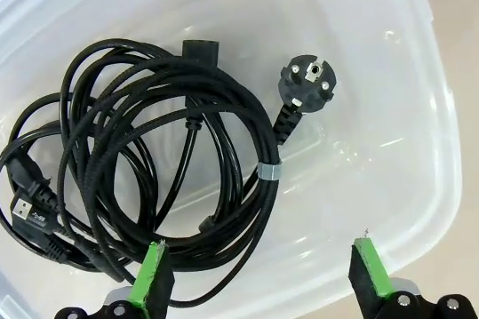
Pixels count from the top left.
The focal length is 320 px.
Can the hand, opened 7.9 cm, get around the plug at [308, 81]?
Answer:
Yes.
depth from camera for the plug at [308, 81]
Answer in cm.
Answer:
18.7 cm.
